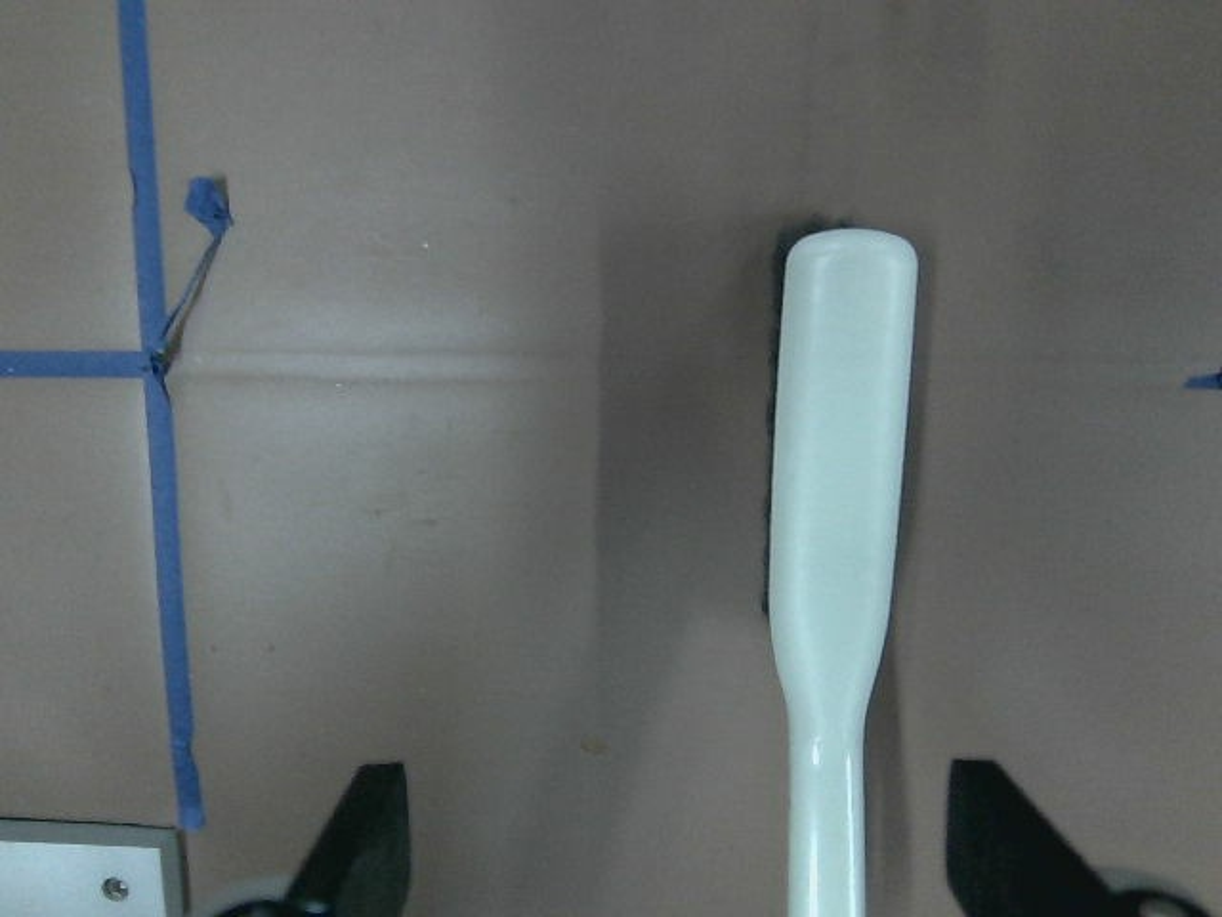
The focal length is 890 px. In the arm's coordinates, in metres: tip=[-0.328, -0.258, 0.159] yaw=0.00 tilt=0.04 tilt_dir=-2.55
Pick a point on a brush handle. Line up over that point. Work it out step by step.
Brush handle: at (841, 574)
Where the gripper would land: (666, 550)
Offset right in the image ≈ 0.053 m
Offset up in the image ≈ 0.005 m (measured in the arm's xy plane; from this camera angle, the point appears below the landing spot)
Image right, in the arm's axes = (cos(yaw), sin(yaw)) = (cos(0.00), sin(0.00)) = (1.000, 0.000)
Image up, in the arm's axes = (-sin(yaw), cos(yaw)) = (0.000, 1.000)
Move = offset right · image right + offset up · image up = 0.053 · (1.000, 0.000) + 0.005 · (0.000, 1.000) = (0.053, 0.005) m
New position = tip + move = (-0.328, -0.258) + (0.053, 0.005) = (-0.275, -0.253) m
Distance to move = √(0.053² + 0.005²) = 0.053 m
Lined up before the move (within 0.02 m)? 0.053 ≥ 0.02, so no
